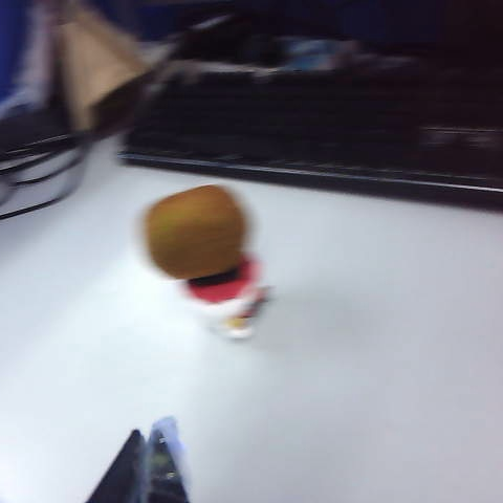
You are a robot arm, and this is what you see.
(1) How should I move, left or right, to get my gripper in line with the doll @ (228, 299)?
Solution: right
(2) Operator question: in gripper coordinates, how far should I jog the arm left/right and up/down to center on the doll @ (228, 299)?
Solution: right 0.029 m; down 0.100 m
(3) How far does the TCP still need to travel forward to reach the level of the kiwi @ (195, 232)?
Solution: 0.177 m
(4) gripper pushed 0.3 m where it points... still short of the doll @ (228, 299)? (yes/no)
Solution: no
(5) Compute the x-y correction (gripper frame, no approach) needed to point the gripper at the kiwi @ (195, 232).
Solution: right 0.008 m; down 0.053 m
